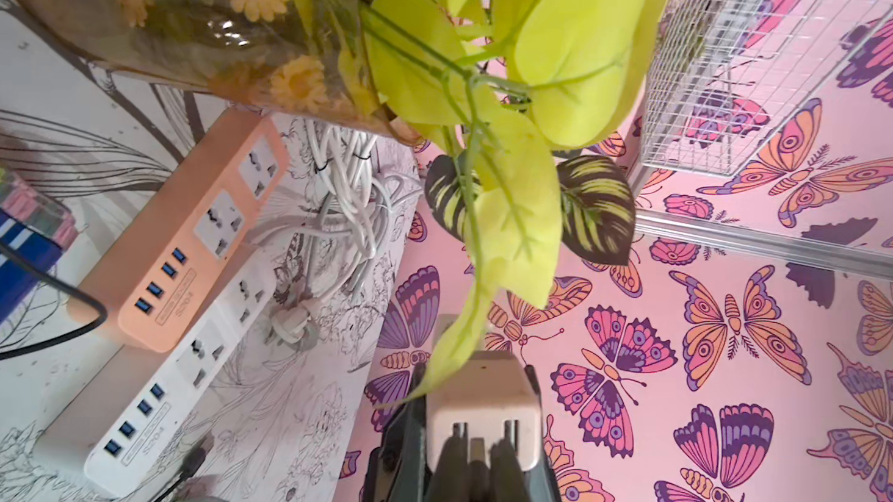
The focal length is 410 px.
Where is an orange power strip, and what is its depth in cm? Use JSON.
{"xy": [152, 280], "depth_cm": 22.9}
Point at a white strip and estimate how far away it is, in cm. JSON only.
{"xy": [25, 232], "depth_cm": 16.5}
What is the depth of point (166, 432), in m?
0.256
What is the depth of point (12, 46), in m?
0.177
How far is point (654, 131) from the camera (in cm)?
58.5
